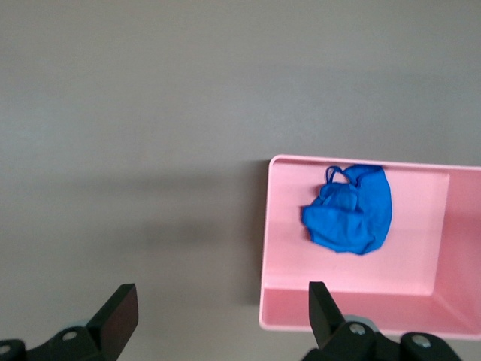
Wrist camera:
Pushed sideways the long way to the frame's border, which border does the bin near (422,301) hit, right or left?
left

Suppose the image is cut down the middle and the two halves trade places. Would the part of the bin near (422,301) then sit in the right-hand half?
no

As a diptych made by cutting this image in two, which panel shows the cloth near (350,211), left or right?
right

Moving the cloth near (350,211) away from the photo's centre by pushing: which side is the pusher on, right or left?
left

